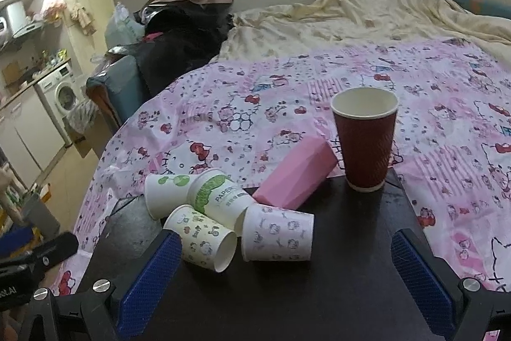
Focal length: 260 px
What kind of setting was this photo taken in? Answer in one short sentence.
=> It was taken in a home, with a bed nearby and a washing machine in the background.
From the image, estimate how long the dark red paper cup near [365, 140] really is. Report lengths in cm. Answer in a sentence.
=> It comes to about 14.6 centimeters.
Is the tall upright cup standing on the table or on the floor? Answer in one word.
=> Table
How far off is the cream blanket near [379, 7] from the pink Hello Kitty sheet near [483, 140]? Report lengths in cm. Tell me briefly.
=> 114.3 centimeters or so.
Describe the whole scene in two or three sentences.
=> Several patterned paper cups lie on their sides on a dark tabletop, near a pink box-like object and an upright dark red cup. Behind them is a bed with a pink cartoon-print cover and a cream blanket. Gripper fingers with blue pads reach in from the left and right, and a washing machine is visible in the background on the left.
